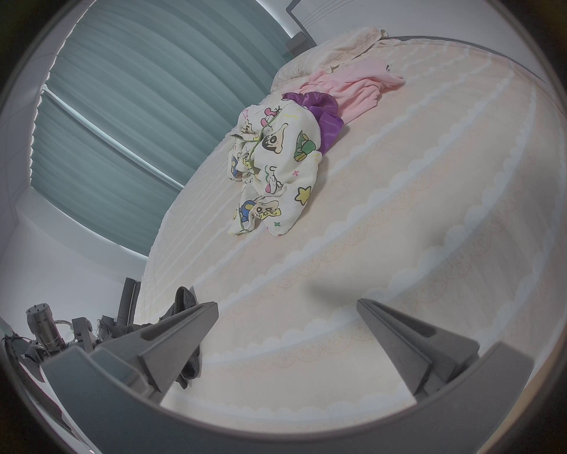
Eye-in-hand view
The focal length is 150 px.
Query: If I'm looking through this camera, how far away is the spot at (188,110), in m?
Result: approximately 1.014 meters
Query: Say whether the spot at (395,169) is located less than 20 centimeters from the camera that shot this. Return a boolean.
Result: true
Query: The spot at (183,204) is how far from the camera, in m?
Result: approximately 0.794 meters
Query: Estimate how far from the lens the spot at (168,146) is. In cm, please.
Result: approximately 116.1 centimeters
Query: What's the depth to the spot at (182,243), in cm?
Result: approximately 48.2 centimeters
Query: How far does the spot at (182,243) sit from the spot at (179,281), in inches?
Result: approximately 6.6 inches
